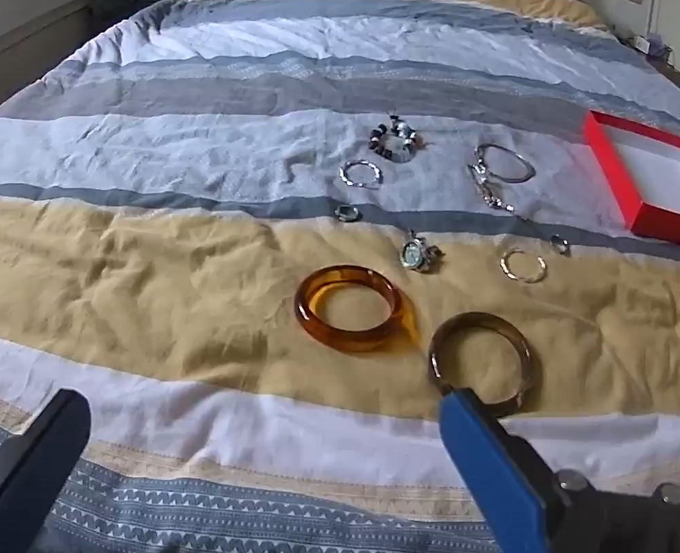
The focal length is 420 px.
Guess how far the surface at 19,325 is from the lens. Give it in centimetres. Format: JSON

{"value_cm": 27.3}

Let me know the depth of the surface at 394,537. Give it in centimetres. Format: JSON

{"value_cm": 18.1}

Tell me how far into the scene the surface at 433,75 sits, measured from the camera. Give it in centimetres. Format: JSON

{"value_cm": 63.1}

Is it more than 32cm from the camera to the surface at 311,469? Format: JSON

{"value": false}

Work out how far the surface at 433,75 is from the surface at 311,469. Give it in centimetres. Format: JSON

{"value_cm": 62.3}

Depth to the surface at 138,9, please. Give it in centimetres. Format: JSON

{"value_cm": 142.3}

